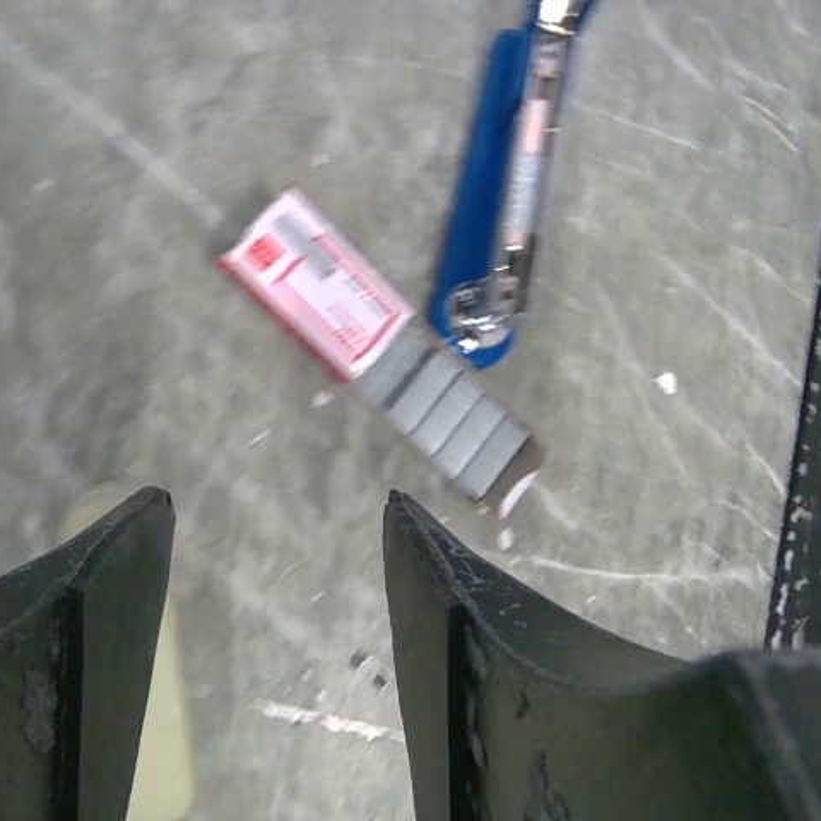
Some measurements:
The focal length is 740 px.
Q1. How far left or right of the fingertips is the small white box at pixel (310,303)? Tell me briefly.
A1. Best guess: 0.6 cm to the right.

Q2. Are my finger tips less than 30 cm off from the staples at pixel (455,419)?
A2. Yes

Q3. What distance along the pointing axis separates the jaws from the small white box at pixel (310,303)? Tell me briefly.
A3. 12.3 cm.

